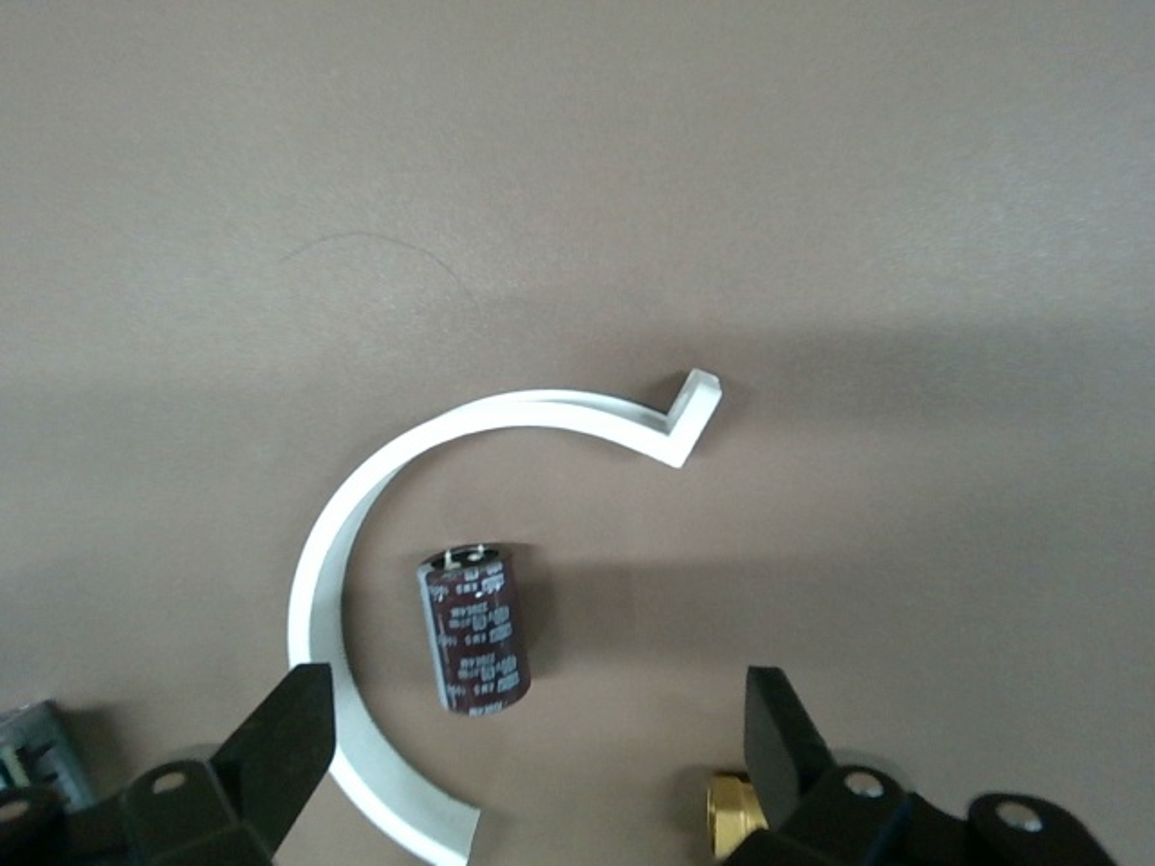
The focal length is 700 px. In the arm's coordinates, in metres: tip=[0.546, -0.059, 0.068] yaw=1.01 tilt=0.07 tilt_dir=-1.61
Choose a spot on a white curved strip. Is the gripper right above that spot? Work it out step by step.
White curved strip: pixel (435, 825)
Going straight down, the gripper lands at: (566, 598)
Gap right in the picture ≈ -0.045 m
Gap up in the picture ≈ -0.075 m
Picture right, in the arm's axes = (cos(yaw), sin(yaw)) = (cos(1.01), sin(1.01)) = (0.532, 0.847)
Picture up, in the arm's axes = (-sin(yaw), cos(yaw)) = (-0.847, 0.532)
Move = gap right · picture right + gap up · picture up = -0.045 · (0.532, 0.847) + (-0.075) · (-0.847, 0.532) = (0.040, -0.078) m
Target = tip + move = (0.546, -0.059) + (0.040, -0.078) = (0.586, -0.137) m
Distance to move = √(0.040² + (-0.078)²) = 0.088 m
Lined up (within 0.02 m)? 0.088 ≥ 0.02, so no
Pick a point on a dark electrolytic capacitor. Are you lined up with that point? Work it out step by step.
Dark electrolytic capacitor: pixel (466, 581)
Going straight down, the gripper lands at: (566, 598)
Gap right in the picture ≈ -0.027 m
Gap up in the picture ≈ 0.015 m
Picture right, in the arm's axes = (cos(yaw), sin(yaw)) = (cos(1.01), sin(1.01)) = (0.532, 0.847)
Picture up, in the arm's axes = (-sin(yaw), cos(yaw)) = (-0.847, 0.532)
Move = gap right · picture right + gap up · picture up = -0.027 · (0.532, 0.847) + 0.015 · (-0.847, 0.532) = (-0.027, -0.015) m
Target = tip + move = (0.546, -0.059) + (-0.027, -0.015) = (0.519, -0.074) m
Distance to move = √((-0.027)² + (-0.015)²) = 0.031 m
Lined up (within 0.02 m)? 0.031 ≥ 0.02, so no
